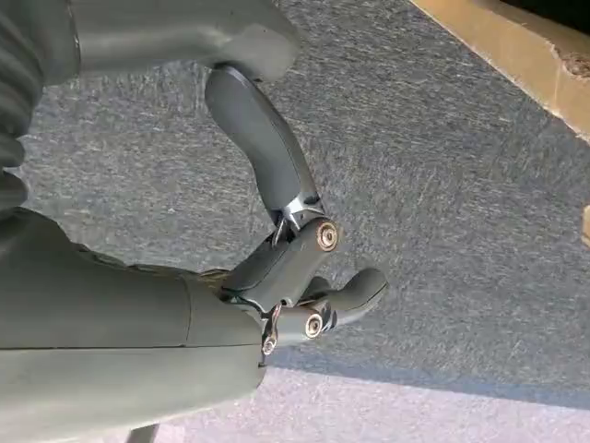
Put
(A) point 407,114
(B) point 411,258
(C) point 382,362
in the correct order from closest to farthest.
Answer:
(A) point 407,114, (B) point 411,258, (C) point 382,362

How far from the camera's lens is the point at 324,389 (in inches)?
54.12

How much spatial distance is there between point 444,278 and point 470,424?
2.687ft

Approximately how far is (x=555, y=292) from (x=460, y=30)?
44.26 inches

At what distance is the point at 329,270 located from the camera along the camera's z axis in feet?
3.41

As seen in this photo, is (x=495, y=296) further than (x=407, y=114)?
Yes

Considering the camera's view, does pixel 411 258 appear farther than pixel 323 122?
Yes

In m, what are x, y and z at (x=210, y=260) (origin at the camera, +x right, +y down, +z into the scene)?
(-0.216, 0.101, 1.035)

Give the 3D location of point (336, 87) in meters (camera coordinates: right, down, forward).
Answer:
(0.080, -0.254, 0.755)

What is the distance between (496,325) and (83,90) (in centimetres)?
120.5

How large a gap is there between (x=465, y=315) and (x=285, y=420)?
2.648 ft

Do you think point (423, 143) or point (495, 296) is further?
point (495, 296)

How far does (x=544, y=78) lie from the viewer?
119 mm

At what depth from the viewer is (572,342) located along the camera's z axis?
3.911 feet

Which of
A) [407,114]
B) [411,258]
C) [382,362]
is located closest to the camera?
[407,114]

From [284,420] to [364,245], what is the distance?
2.930ft

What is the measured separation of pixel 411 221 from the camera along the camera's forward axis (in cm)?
94.0

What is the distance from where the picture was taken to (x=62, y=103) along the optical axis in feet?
2.59

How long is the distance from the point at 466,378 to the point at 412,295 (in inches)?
18.70

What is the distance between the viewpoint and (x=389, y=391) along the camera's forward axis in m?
1.38

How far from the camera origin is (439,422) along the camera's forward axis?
1491mm

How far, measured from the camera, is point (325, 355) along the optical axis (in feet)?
4.14

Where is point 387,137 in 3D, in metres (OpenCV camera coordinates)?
(0.191, -0.173, 0.814)
